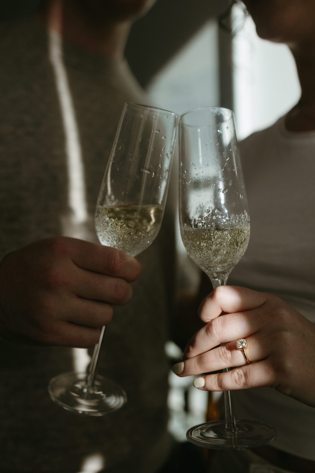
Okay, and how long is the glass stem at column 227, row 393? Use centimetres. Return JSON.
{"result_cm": 10}
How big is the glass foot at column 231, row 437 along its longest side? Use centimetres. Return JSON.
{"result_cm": 6}
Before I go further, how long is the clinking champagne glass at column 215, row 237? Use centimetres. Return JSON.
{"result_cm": 24}
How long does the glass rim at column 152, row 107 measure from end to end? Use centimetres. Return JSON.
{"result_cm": 4}
